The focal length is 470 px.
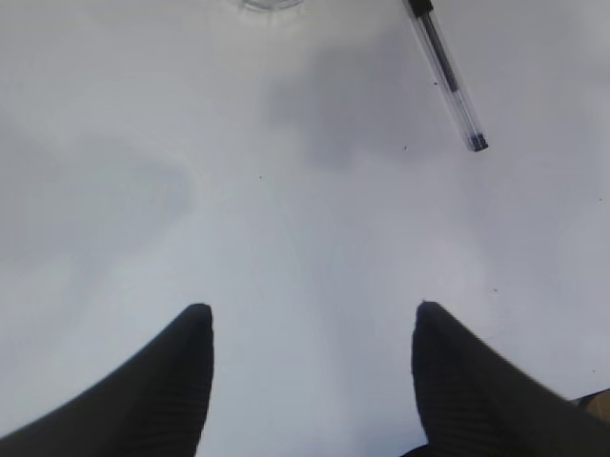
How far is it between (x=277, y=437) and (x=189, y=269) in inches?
4.27

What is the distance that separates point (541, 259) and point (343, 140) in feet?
0.45

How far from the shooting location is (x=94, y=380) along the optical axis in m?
0.26

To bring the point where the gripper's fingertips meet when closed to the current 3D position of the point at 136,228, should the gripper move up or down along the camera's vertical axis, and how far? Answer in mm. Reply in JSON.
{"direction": "up", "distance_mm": 23}

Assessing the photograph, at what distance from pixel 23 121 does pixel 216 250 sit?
12.0 centimetres

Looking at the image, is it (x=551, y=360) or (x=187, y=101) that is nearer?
(x=187, y=101)

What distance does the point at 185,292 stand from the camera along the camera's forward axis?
260mm

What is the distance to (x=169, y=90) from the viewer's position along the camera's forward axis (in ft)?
0.83

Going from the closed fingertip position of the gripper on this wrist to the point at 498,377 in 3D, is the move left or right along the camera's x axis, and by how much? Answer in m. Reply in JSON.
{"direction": "right", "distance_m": 0.032}

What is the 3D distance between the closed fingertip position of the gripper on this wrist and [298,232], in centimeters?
14.6

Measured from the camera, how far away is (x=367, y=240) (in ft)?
0.88

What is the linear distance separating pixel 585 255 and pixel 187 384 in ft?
0.88

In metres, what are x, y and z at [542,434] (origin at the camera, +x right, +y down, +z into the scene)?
(0.033, 0.031, 0.066)

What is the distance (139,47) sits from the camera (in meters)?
0.25

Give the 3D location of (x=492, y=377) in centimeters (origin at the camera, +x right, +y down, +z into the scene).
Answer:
(3.3, 2.9, 8.3)

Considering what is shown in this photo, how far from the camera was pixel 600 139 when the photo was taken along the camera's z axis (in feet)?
0.92

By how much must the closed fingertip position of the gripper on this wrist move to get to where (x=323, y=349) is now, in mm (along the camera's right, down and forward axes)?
(8, 47, 149)

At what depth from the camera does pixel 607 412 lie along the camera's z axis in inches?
11.48

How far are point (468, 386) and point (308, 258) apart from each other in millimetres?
183

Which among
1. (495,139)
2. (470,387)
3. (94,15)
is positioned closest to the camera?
(470,387)

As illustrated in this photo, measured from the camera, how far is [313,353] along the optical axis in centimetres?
26.9

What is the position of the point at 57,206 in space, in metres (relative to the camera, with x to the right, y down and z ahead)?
(-0.131, -0.004, 0.251)

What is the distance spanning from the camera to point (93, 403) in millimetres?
75

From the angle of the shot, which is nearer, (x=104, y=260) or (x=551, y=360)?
(x=104, y=260)

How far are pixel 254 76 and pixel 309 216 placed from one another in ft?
0.27

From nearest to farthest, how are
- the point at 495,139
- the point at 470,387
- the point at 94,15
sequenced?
the point at 470,387
the point at 94,15
the point at 495,139
